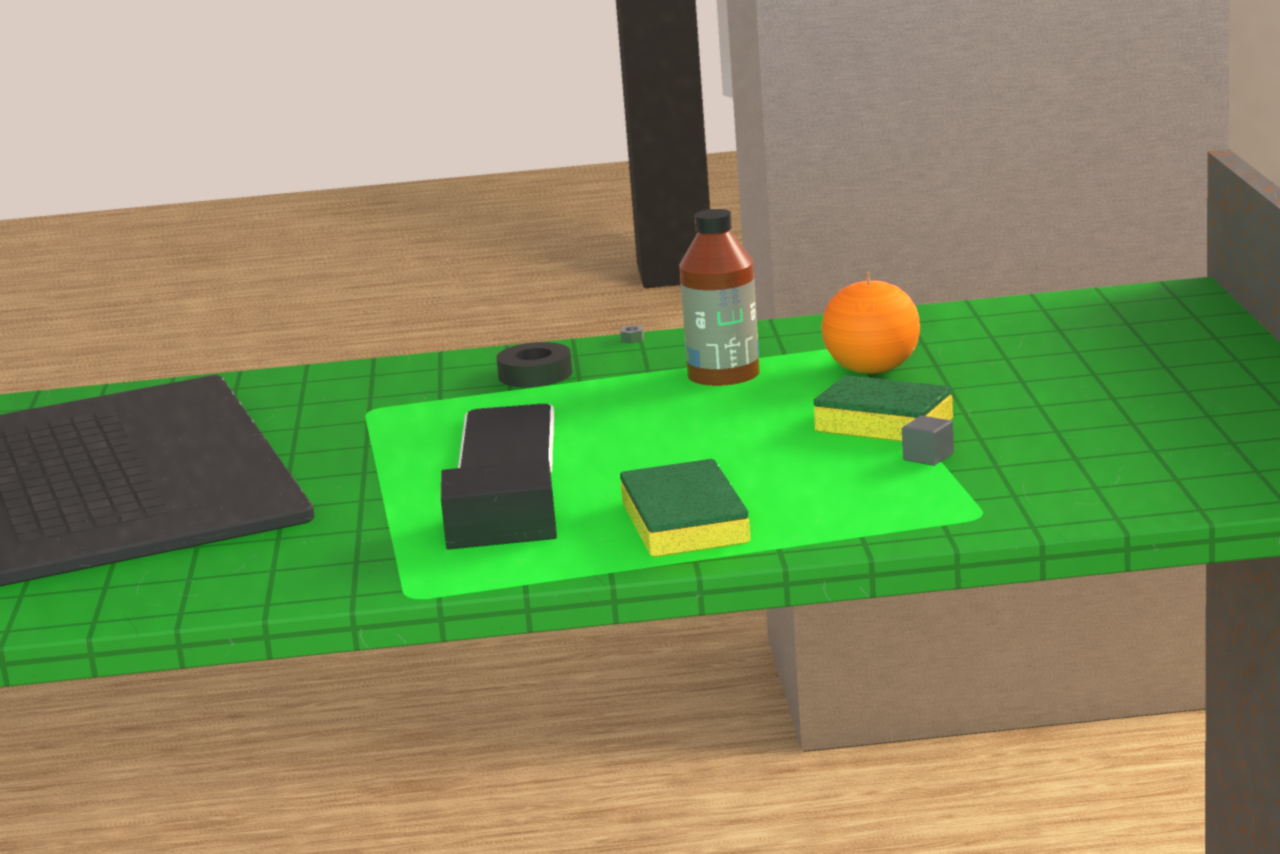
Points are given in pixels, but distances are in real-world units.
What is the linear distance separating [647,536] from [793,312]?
142.9 centimetres

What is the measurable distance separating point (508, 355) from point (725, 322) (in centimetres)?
20.1

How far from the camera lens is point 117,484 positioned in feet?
6.19

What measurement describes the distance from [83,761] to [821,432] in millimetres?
1873

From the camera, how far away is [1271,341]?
6.658ft

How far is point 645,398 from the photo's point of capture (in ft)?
6.61

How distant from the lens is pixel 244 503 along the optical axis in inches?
72.04

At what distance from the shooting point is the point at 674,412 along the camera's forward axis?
6.490ft

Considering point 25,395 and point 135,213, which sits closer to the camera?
point 25,395

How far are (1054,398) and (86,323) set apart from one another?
3.88m

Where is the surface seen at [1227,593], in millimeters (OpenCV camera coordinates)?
(545, 154, 2256)

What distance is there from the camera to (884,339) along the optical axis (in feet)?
6.52

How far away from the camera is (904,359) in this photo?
6.603 feet

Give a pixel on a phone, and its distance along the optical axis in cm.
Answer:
(507,435), 193.4 cm

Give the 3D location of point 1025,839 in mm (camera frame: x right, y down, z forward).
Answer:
(485, 519, 3061)

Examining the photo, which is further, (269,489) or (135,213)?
(135,213)

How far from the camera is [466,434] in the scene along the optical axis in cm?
194.3

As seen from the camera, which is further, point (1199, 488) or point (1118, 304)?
point (1118, 304)

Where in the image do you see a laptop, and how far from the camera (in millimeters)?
(136, 478), 1895 millimeters
